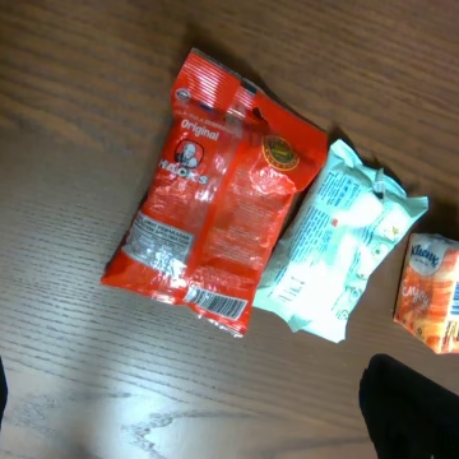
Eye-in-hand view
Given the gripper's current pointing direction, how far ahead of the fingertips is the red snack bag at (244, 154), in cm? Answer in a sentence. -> Along where the gripper points, the separation between its tips and the red snack bag at (244, 154) is 18.3 centimeters.
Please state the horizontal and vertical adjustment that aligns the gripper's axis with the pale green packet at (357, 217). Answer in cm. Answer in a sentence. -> The alignment correction needed for the pale green packet at (357, 217) in the gripper frame is 12.2 centimeters right and 4.5 centimeters down.
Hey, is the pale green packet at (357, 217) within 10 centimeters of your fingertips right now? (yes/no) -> no
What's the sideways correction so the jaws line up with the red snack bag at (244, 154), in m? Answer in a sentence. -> Seen from the wrist camera, the red snack bag at (244, 154) is offset from the fingertips by 0.041 meters right.
